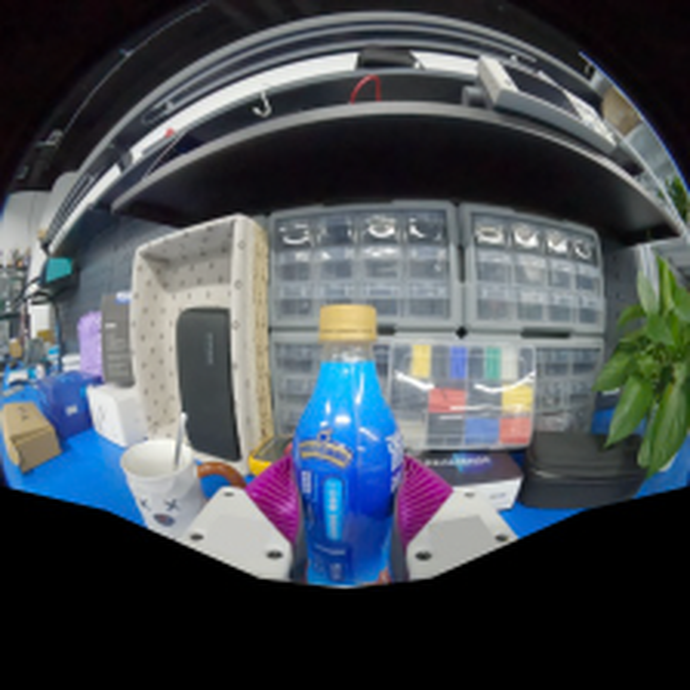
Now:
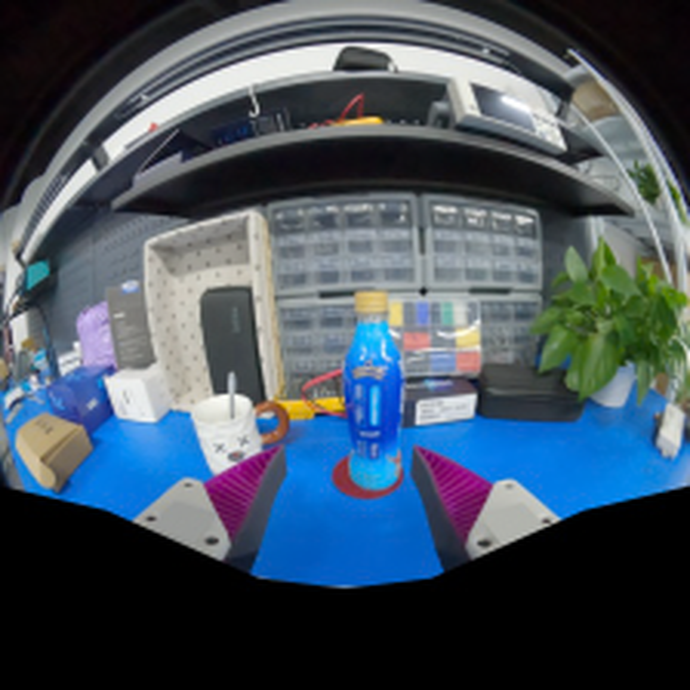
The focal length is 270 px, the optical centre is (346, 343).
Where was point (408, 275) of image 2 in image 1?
[442, 309]
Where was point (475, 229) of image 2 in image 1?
[528, 251]
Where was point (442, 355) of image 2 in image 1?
[480, 420]
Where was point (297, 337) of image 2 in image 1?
[292, 380]
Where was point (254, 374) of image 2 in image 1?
[227, 419]
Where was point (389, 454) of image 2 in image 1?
[363, 577]
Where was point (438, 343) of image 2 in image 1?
[476, 402]
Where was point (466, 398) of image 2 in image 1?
[507, 485]
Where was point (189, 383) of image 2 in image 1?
[172, 414]
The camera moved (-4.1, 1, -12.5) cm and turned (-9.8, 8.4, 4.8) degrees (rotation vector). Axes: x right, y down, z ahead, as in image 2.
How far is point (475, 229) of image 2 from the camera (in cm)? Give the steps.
In image 1: (528, 251)
Lens distortion: too large to triangulate
Estimated depth ≈ 43.6 cm
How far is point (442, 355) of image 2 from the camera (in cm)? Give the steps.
In image 1: (480, 420)
Lens distortion: too large to triangulate
Estimated depth ≈ 44.1 cm
